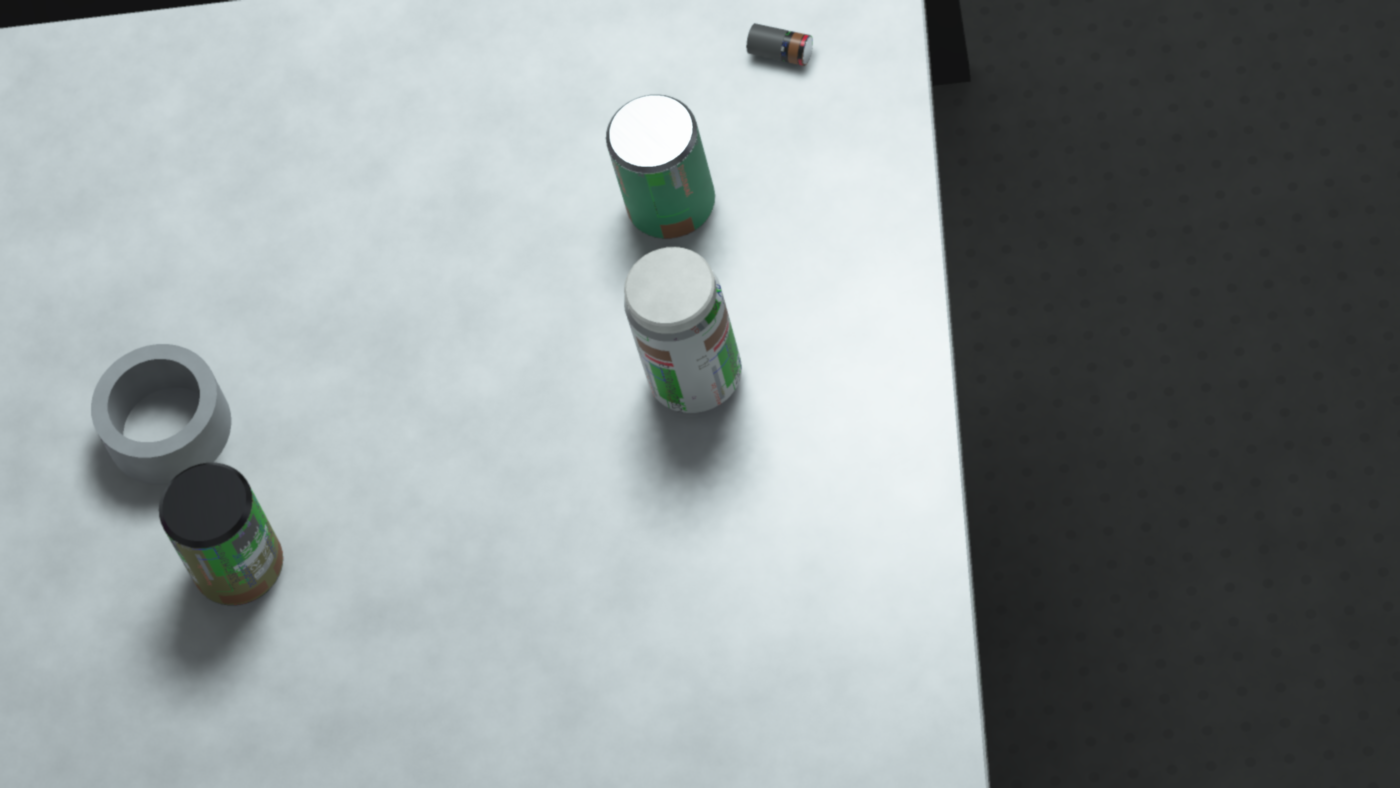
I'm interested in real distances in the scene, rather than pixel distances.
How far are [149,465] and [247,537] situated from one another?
0.150 m

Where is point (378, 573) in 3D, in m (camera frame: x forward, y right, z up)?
(3.132, -0.253, -0.141)

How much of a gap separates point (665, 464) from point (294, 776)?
1.248ft

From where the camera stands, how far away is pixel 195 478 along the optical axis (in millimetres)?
3069

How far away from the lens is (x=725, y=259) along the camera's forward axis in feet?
10.580

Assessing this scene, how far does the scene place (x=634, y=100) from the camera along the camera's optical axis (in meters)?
3.179

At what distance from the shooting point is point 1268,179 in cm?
396.2

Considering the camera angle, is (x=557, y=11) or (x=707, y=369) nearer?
(x=707, y=369)

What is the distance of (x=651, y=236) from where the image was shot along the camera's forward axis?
10.631 feet

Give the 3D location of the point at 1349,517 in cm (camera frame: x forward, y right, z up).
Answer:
(377.2, 61.5, -11.7)

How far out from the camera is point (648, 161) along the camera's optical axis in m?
3.149

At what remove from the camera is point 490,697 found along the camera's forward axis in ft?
10.060

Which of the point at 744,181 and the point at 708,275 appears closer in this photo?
the point at 708,275

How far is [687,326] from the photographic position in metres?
3.044

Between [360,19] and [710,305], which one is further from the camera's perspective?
[360,19]

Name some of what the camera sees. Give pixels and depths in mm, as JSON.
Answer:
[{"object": "battery", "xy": [779, 44], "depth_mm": 3288}, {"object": "can", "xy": [221, 533], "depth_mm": 3043}]

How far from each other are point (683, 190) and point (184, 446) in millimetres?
446

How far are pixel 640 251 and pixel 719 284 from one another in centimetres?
18.3
